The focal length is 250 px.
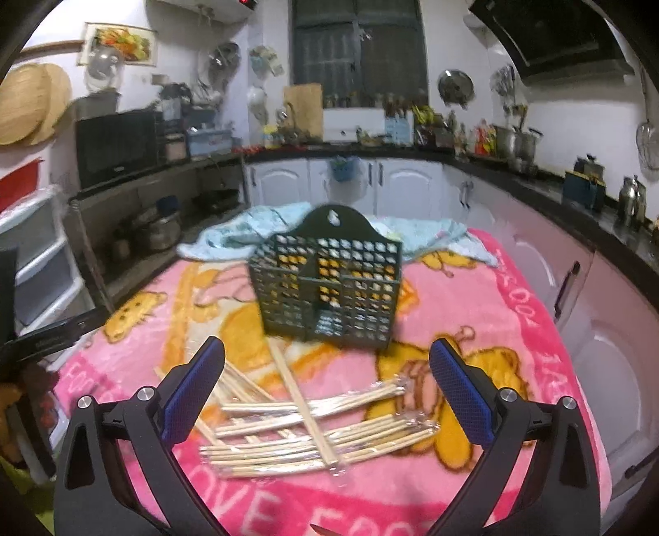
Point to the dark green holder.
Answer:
(329, 289)

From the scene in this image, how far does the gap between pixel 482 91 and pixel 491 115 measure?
211 mm

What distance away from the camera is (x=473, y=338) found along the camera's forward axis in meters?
0.30

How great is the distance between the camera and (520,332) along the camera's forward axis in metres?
0.29

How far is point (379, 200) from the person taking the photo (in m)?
1.48

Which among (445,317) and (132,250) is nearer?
(445,317)

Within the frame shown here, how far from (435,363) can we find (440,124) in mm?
1989

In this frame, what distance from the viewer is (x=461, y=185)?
103.3cm

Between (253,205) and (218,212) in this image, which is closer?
(218,212)

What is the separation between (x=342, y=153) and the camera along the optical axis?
1384 mm

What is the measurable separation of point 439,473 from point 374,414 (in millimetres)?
96

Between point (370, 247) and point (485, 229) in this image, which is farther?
point (485, 229)

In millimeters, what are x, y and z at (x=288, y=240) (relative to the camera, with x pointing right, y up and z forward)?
(-52, 40, 339)

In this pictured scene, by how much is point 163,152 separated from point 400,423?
48.00 inches

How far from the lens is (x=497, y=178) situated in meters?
0.64

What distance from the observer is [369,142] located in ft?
5.30

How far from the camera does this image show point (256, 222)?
0.61 m

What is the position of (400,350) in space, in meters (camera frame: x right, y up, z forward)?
(0.093, -0.101, 0.302)

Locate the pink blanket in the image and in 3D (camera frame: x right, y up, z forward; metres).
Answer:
[473, 313], at (0.228, -0.067, 0.343)
